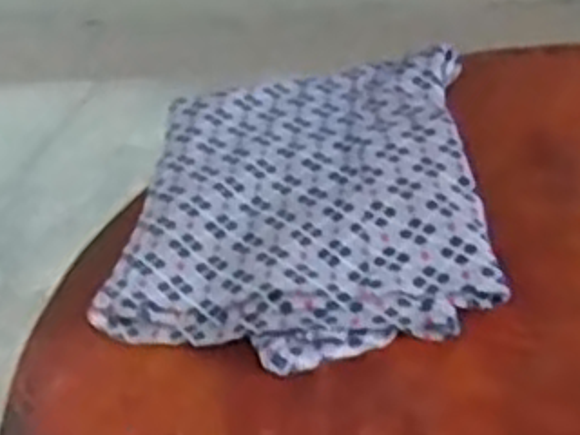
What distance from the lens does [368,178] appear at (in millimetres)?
800

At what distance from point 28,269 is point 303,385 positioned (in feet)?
3.824

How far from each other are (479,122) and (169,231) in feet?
0.990

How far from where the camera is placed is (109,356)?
2.368ft

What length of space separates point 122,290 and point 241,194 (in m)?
0.130

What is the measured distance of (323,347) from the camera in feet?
2.299

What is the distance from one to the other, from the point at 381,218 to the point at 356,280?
5.9cm

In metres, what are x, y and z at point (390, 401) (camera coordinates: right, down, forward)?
(0.063, 0.115, 0.670)

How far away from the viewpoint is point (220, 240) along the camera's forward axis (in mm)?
781

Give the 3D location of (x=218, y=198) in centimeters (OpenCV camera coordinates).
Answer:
(-5.5, -1.5, 81.5)

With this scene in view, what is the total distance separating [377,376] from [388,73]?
0.350 m

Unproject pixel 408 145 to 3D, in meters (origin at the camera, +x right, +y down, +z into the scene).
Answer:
(0.092, -0.055, 0.822)

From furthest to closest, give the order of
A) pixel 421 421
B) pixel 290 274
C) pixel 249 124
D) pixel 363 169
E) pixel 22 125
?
pixel 22 125, pixel 249 124, pixel 363 169, pixel 290 274, pixel 421 421

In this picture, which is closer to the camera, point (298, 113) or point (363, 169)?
point (363, 169)

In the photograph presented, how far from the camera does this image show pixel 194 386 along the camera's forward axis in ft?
2.273

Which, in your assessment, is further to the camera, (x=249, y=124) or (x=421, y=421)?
(x=249, y=124)

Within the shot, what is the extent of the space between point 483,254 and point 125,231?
0.268 metres

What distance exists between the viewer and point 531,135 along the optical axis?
2.987 feet

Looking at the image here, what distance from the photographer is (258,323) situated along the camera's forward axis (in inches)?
28.06

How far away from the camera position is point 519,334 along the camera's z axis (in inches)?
27.63

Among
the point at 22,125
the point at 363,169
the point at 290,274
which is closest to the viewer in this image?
the point at 290,274

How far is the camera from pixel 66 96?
229.8 cm

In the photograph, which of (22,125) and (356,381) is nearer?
(356,381)
